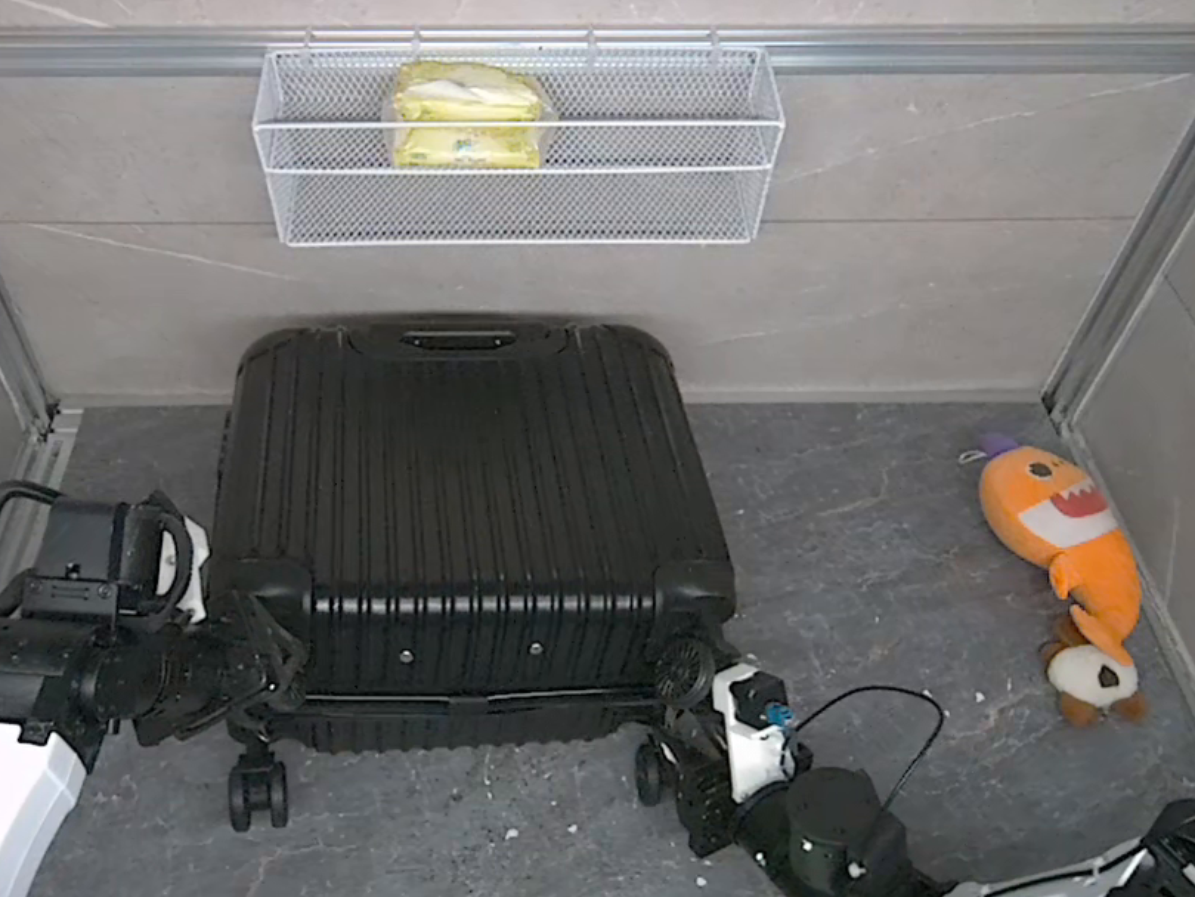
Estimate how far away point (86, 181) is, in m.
1.051
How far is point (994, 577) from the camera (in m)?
1.087
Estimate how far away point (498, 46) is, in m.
0.905
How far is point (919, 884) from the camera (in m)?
0.718
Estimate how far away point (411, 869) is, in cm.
89.3
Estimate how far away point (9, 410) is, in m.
1.233
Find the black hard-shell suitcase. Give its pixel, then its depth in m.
(460, 557), 0.786 m
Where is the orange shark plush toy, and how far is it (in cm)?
(1048, 510), 103.3 cm
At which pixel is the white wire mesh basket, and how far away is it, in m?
(415, 144), 0.882 m
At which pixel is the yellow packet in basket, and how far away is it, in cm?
(448, 113), 89.5 cm
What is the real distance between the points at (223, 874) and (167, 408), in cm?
55.2
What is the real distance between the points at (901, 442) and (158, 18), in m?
0.866
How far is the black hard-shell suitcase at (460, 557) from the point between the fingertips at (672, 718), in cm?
23.3
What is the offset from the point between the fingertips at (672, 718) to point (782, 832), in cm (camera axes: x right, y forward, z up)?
5.7, -12.1, -5.4
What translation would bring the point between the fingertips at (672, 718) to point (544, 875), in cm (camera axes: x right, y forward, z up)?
-10.3, 1.7, -13.3
